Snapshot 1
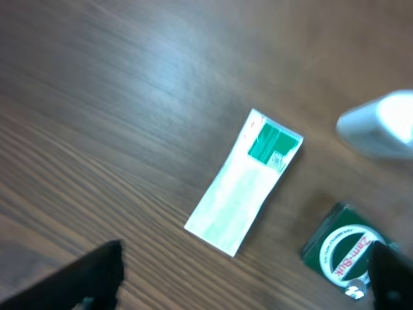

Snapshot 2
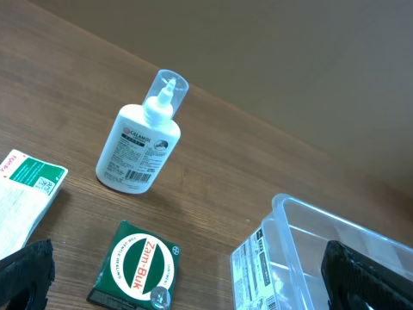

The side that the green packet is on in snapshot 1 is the right.
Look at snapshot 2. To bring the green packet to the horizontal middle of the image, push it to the right.
